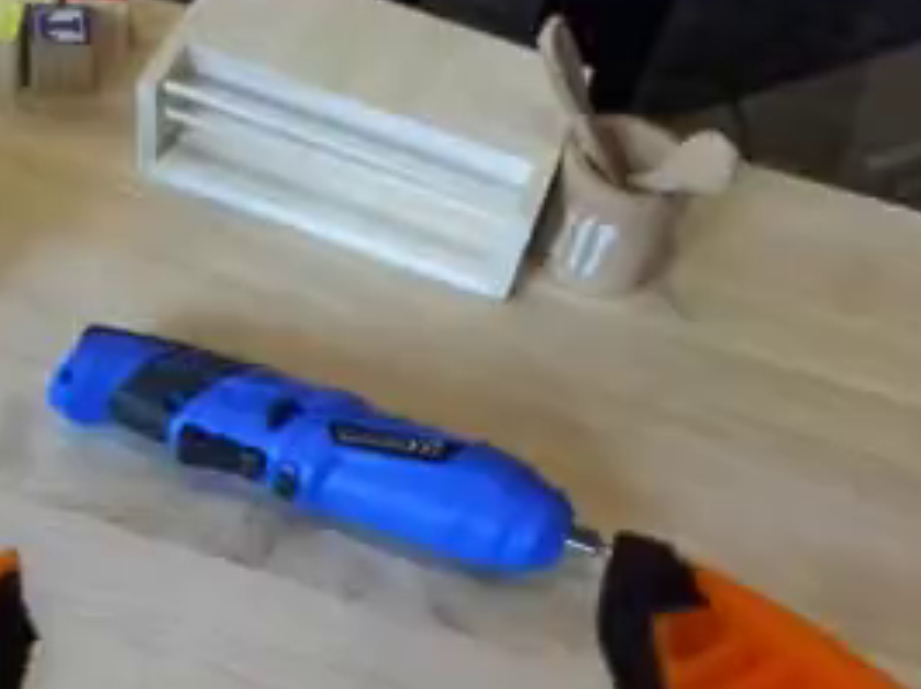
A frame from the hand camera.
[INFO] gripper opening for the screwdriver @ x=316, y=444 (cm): 4.8
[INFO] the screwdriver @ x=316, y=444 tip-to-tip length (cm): 20.8
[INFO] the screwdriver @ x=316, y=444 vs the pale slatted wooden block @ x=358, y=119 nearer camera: screwdriver
